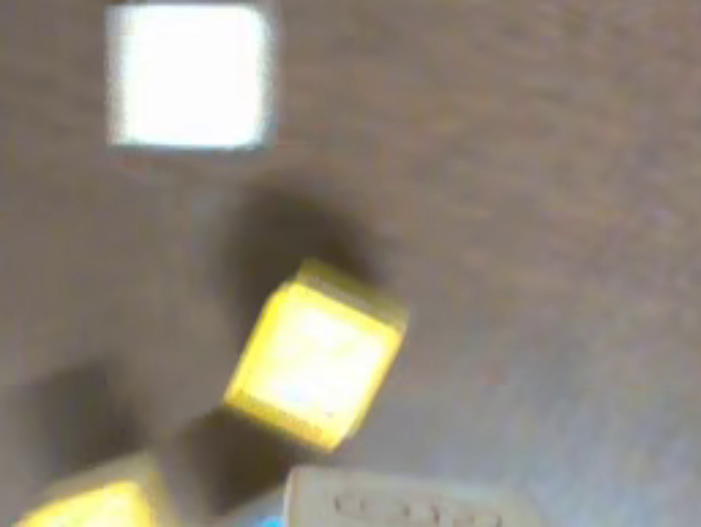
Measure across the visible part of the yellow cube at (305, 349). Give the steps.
True size ≈ 3.1 cm
Edge pixels: (256, 325), (378, 386)
Size in pixels = √((378 − 256)² + (386 − 325)²) = 136 px
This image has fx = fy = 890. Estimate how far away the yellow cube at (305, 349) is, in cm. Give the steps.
Distance = focal length × true size / size in pixels = 890 × 3.1 / 136 = 20.3 cm
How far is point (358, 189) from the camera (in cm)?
23.1
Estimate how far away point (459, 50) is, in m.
0.226
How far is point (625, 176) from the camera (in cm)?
23.3
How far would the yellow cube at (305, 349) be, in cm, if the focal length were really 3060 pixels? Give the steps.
Distance = focal length × true size / size in pixels = 3060 × 3.1 / 136 = 69.8 cm
